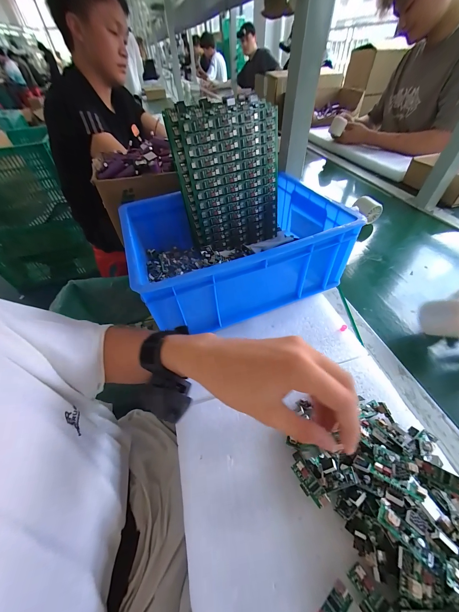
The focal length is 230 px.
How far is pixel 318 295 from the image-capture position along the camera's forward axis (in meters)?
0.399

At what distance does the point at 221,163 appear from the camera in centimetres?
38.0

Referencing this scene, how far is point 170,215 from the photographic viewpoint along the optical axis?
1.481ft

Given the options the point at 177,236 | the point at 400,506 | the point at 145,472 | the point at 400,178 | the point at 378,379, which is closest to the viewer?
the point at 400,506

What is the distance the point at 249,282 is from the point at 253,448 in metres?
0.215

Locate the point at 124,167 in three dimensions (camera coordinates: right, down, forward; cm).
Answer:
(-24.5, -32.1, 52.6)

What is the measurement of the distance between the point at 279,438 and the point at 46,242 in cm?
178.3

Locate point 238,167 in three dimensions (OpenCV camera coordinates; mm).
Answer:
(15, -239, 391)

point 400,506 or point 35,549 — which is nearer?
point 35,549

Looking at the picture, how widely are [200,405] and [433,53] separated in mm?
1403

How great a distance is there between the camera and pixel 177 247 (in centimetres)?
49.2

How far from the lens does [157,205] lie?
0.432m

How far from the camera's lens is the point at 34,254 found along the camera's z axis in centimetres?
145.4

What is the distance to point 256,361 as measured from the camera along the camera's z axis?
180 mm

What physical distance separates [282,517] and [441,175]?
2.692 ft

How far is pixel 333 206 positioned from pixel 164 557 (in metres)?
0.548

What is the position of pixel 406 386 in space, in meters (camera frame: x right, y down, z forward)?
(0.249, 0.114, 0.319)

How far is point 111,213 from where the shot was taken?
54.2 cm

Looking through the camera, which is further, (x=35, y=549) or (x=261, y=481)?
(x=261, y=481)

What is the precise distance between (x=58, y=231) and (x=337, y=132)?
5.292 feet

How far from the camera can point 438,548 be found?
17.1 centimetres

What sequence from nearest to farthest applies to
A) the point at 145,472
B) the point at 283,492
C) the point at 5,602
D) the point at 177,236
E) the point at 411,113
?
1. the point at 5,602
2. the point at 283,492
3. the point at 145,472
4. the point at 177,236
5. the point at 411,113
